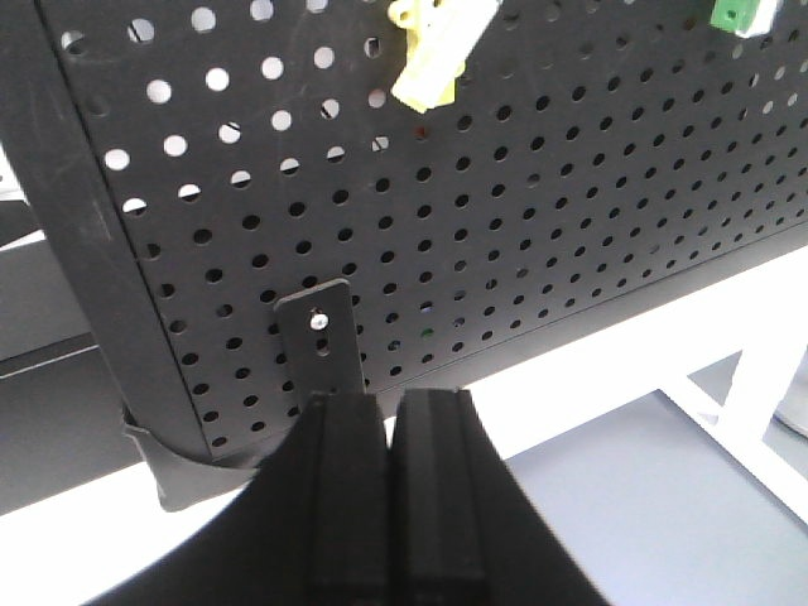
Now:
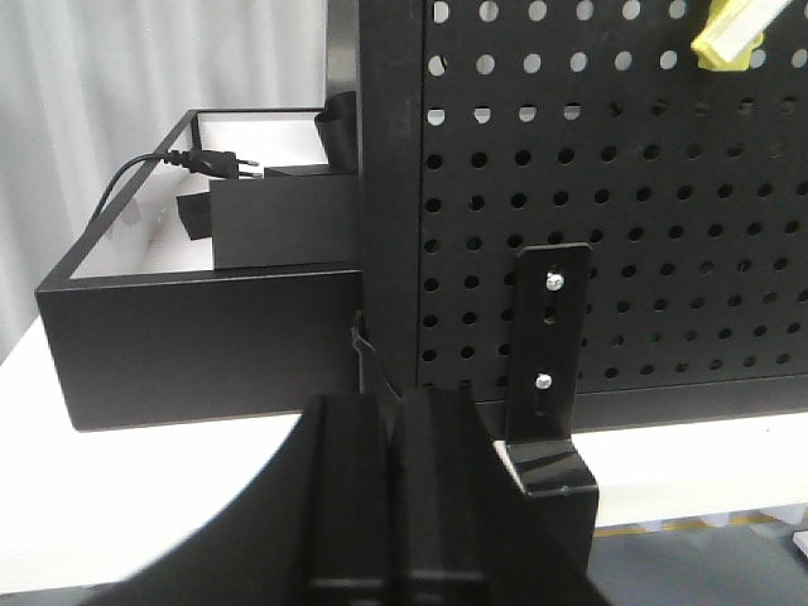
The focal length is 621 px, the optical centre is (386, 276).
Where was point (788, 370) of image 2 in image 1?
[551, 319]
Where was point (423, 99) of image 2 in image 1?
[112, 195]
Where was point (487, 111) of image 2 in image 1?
[195, 189]
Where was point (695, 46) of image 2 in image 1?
[395, 90]
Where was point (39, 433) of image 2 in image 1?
out of view
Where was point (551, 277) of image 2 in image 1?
[314, 318]
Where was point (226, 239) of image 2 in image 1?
out of view
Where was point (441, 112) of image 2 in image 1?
[140, 203]
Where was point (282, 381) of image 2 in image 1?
[65, 460]
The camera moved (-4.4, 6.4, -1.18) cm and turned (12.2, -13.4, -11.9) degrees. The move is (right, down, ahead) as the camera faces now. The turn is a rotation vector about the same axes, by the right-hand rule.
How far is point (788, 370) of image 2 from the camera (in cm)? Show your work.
Same point in image 1: (551, 319)
Lens distortion: small
With the camera's turn undone = (551, 319) rotated by (-12.2, 13.4, 11.9) degrees = (702, 522)
Disparity in y = 522 - 370 = 152 px
Pixels from centre = 522 - 276 = 246 px
Depth = (focal length * move down - pixels from centre * move ahead) / disparity = (621 * 6.4 - 246 * (-1.18)) / 152 = (3974.4 - (-290.28)) / 152 = 4264.68 / 152 = 28.1 cm
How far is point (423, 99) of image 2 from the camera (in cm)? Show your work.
Same point in image 1: (112, 195)
Lens distortion: small
With the camera's turn undone = (112, 195) rotated by (-12.2, 13.4, 11.9) degrees = (281, 292)
Disparity in y = 292 - 99 = 193 px
Pixels from centre = 292 - 276 = 16 px
Depth = (focal length * move down - pixels from centre * move ahead) / disparity = (621 * 6.4 - 16 * (-1.18)) / 193 = (3974.4 - (-18.88)) / 193 = 3993.28 / 193 = 20.7 cm
